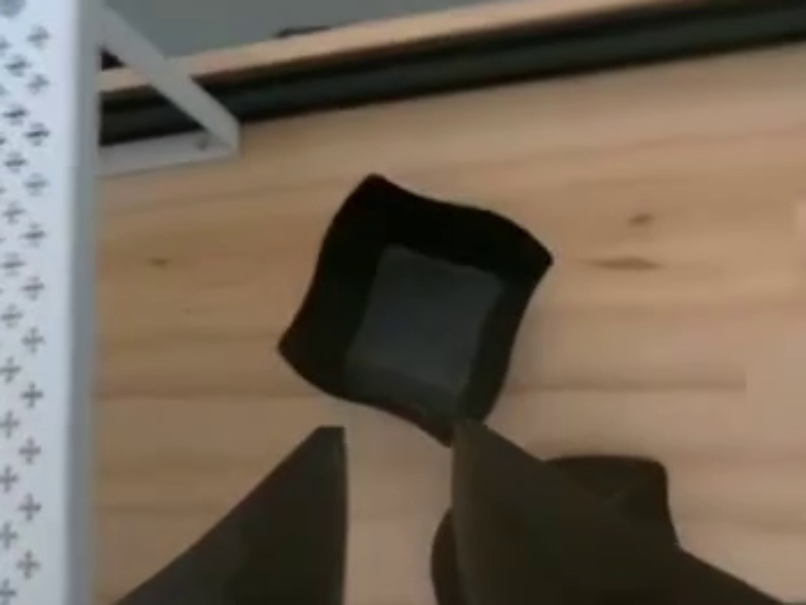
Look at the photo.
Check whether the black square-ish plate at [398, 338] measures more than 6.3 centimeters from side to side. Return a boolean. true
Say the depth of the black square-ish plate at [398, 338]. In cm, please. 32.7 centimeters
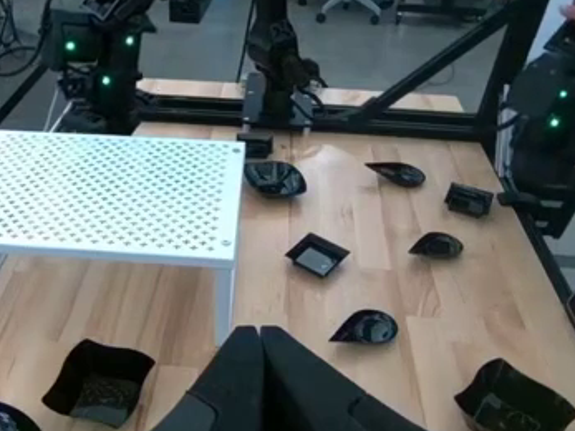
Check whether the glossy black polygonal mini plate at [96, 390] measures more than 15 centimeters from side to side. Return a boolean. false
Say the depth of the small black plate at [317, 256]. In cm, please. 70.0 centimeters
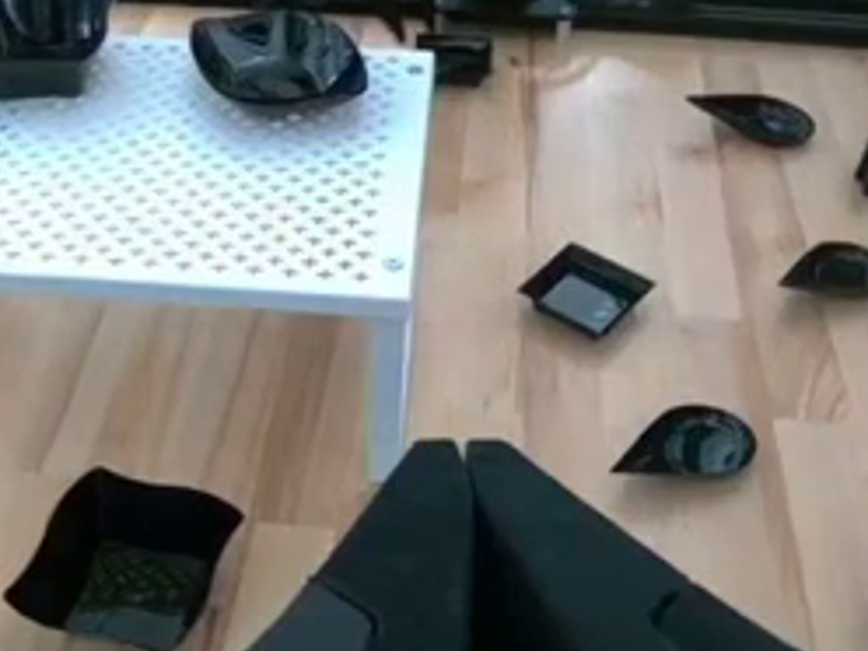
Say the depth of the glossy black polygonal mini plate at [113, 586]. In cm, please. 52.5 centimeters
